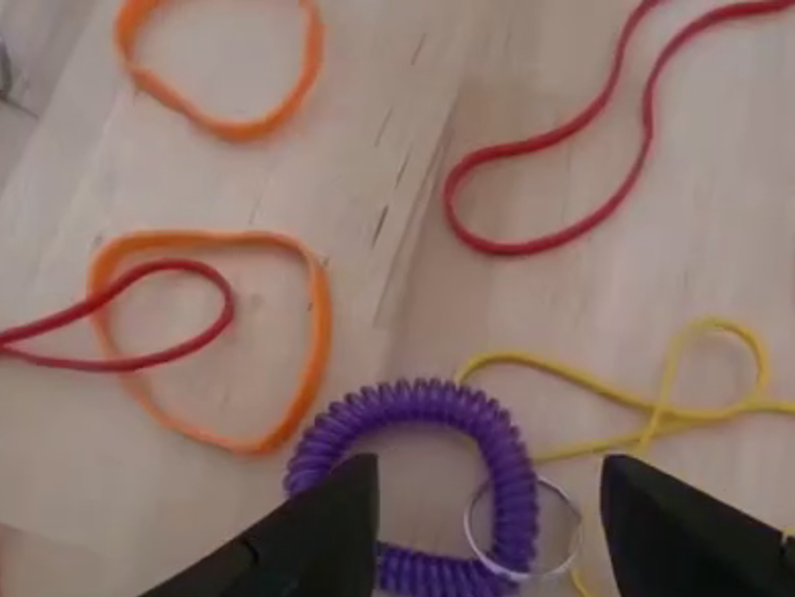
tool tip to the purple coil	3 cm
